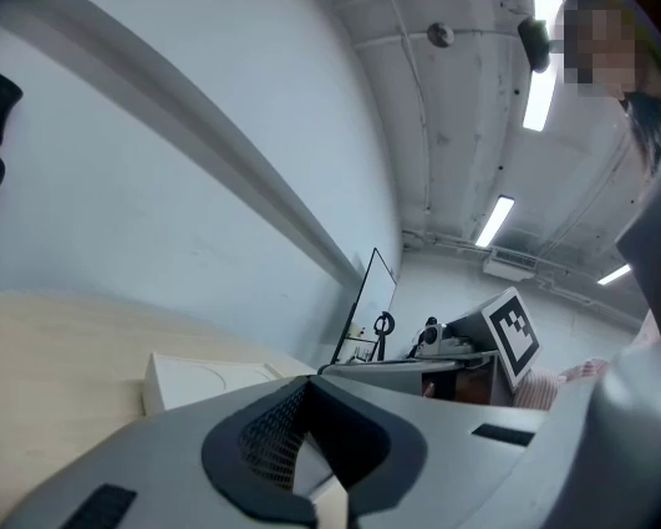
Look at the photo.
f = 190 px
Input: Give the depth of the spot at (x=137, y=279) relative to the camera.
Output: Around 0.47 m.
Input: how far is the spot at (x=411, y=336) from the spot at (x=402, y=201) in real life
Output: Around 2.57 m.
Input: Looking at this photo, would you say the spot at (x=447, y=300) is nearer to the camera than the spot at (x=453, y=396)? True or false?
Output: False.
